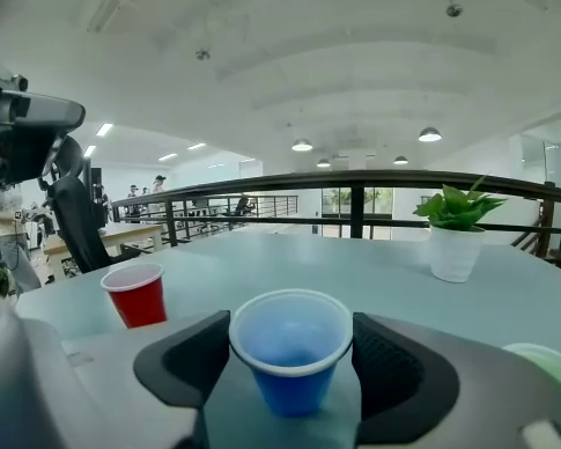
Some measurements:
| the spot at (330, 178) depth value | 77 cm |
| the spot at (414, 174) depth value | 62 cm |
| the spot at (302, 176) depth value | 82 cm |
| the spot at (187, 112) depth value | 306 cm |
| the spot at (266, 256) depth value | 49 cm |
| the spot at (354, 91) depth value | 361 cm |
